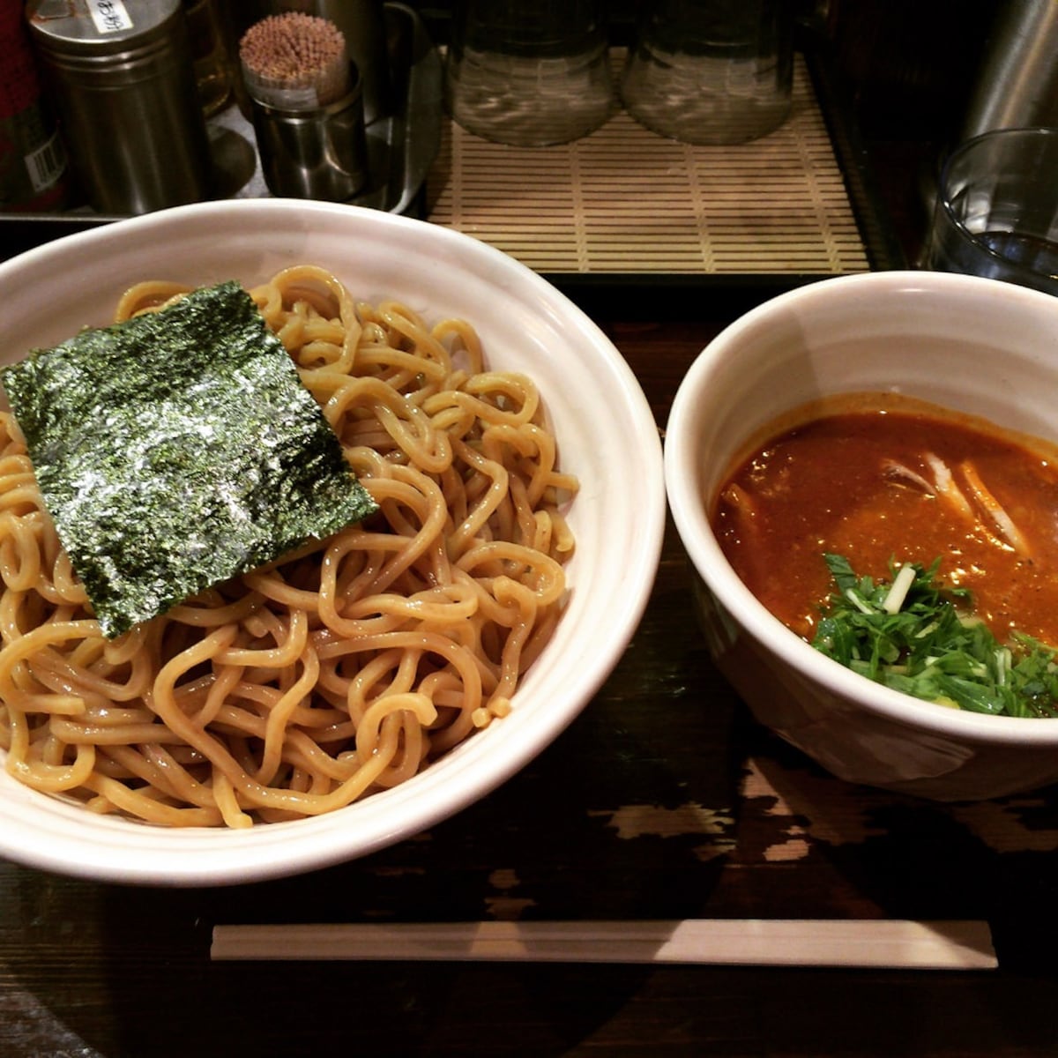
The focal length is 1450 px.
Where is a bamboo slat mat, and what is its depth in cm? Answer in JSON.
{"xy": [655, 200], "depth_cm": 63.9}
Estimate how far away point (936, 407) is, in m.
0.466
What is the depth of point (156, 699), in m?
0.426
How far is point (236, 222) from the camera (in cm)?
48.8
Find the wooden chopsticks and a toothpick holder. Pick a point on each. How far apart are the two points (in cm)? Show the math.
Wooden chopsticks: pixel (629, 940), depth ≈ 43.9 cm
Toothpick holder: pixel (314, 147), depth ≈ 59.3 cm
Difference across the image ≈ 30.4 cm
Depth difference = 59.3 - 43.9 = 15.4 cm
Straight-line distance = √(difference across the image² + depth difference²) = √(30.4² + 15.4²) = 34.1 cm
